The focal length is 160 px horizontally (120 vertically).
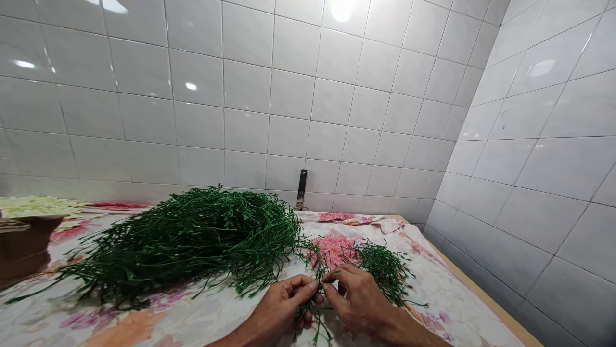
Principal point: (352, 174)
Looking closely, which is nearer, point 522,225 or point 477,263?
point 522,225

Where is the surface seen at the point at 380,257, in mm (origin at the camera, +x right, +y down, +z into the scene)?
(79, 317, 444)

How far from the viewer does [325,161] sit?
0.660 metres

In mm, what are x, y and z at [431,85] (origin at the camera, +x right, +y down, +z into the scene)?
(323, -474, 633)

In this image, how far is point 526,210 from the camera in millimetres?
489

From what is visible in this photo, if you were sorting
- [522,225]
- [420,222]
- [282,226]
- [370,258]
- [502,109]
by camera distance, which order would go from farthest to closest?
[420,222] > [502,109] > [522,225] > [370,258] > [282,226]

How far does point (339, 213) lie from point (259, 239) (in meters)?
0.328

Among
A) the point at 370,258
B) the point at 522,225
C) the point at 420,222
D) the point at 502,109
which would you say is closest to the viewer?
the point at 370,258

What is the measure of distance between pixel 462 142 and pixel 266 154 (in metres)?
0.859

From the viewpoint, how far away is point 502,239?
532 mm

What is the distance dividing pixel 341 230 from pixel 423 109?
72.9 cm

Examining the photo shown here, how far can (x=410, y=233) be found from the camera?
61.5 cm

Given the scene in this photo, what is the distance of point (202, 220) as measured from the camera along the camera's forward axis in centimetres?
36.5

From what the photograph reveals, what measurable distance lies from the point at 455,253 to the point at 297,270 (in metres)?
0.673

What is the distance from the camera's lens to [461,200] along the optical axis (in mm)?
693

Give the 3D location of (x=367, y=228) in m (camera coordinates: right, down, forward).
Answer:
(0.057, 0.280, 0.603)

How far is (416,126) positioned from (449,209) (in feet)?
1.747

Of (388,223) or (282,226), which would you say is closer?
(282,226)

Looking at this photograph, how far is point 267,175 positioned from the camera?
0.645 meters

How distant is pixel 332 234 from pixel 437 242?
0.568 m

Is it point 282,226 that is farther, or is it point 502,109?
point 502,109

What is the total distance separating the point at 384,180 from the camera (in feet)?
2.455

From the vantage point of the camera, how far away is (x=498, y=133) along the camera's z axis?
573 millimetres
